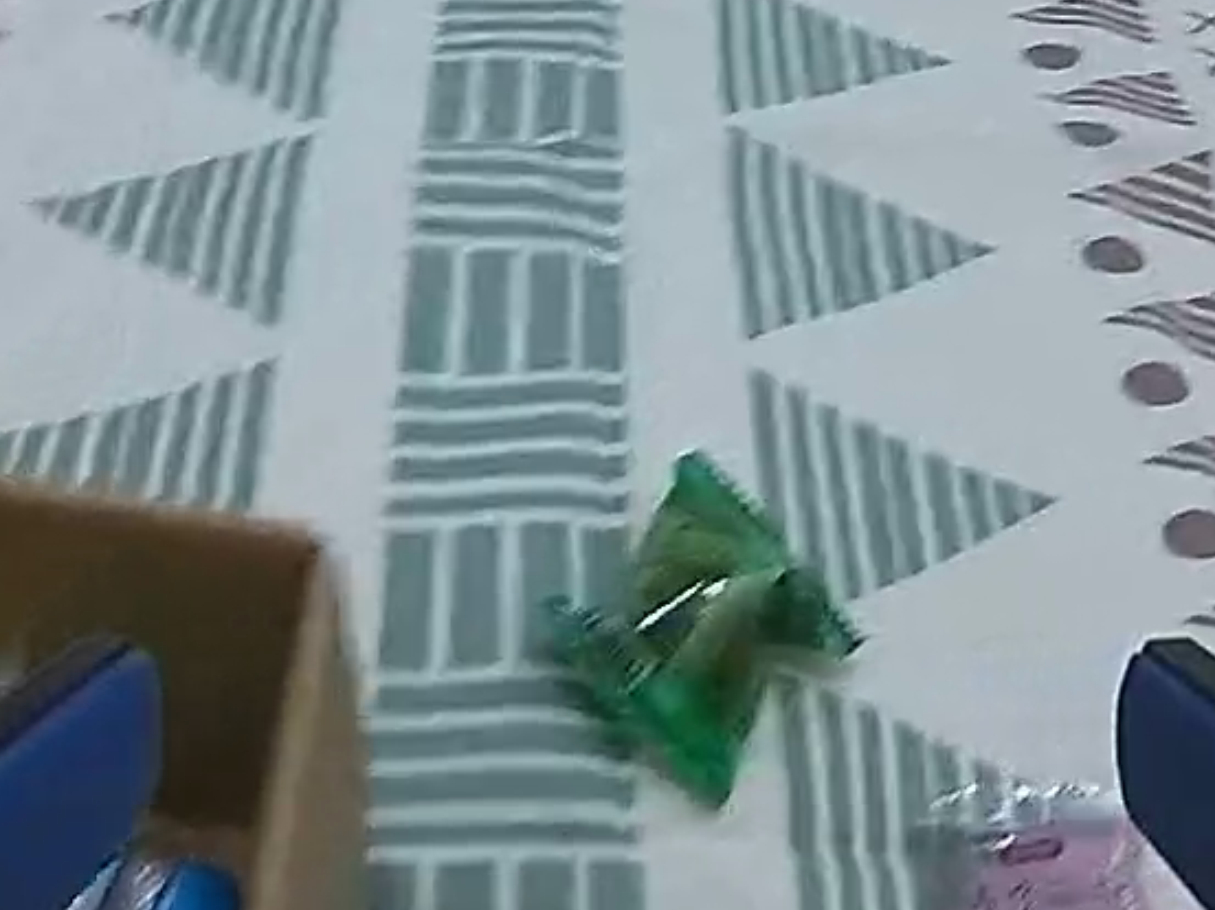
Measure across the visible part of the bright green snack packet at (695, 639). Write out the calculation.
Physical size ≈ 5.1 cm
Edge pixels: (614, 728), (785, 542)
Apparent size = √((785 − 614)² + (728 − 542)²) = 253 px
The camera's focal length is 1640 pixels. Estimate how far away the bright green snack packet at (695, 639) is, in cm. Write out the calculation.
Distance from the camera = focal length × physical size / apparent size = 1640 × 5.1 / 253 = 33.1 cm
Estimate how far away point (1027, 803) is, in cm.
31.7
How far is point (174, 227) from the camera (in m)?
0.412
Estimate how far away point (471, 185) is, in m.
0.433
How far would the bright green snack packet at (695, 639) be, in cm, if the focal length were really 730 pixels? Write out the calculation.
Distance from the camera = focal length × physical size / apparent size = 730 × 5.1 / 253 = 14.7 cm
